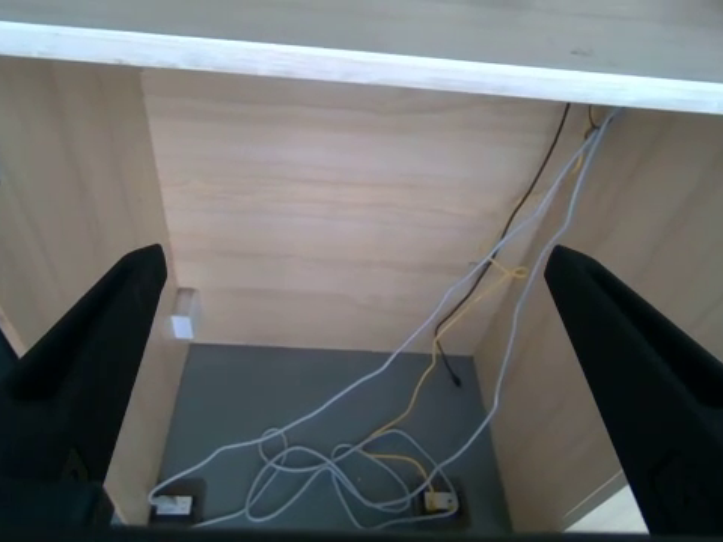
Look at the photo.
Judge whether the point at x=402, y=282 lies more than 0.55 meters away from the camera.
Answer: Yes
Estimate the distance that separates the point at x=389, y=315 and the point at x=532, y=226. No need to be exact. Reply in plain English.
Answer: Taking depth into account, the point at x=389, y=315 and the point at x=532, y=226 are 37 centimeters apart.
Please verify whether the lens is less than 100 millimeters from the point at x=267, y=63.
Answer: No
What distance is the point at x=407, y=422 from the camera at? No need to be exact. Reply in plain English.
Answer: Measured from the camera, the point at x=407, y=422 is 118 centimeters away.
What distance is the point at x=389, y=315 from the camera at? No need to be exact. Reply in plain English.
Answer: The depth of the point at x=389, y=315 is 120 centimeters.
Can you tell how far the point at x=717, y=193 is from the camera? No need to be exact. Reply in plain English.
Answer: Measured from the camera, the point at x=717, y=193 is 65 centimeters away.
